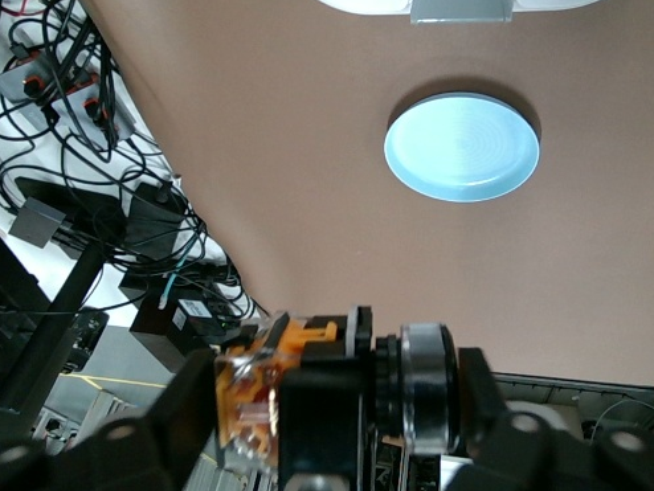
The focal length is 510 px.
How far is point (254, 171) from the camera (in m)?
0.757
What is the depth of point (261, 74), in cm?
61.1
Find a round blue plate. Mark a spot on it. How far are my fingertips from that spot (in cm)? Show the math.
Where the fingertips would meet: pixel (337, 365), depth ≈ 16.4 cm
Round blue plate: pixel (460, 147), depth ≈ 65.0 cm
Ahead = object depth - fingertip depth = 65.0 - 16.4 = 48.6 cm
Right of the fingertips ≈ 12.4 cm
Down from the fingertips ≈ -10.0 cm
Total distance = √(ahead² + right² + down²) = √(48.6² + 12.4² + (-10.0)²) = 51.1 cm
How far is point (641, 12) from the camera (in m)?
0.478
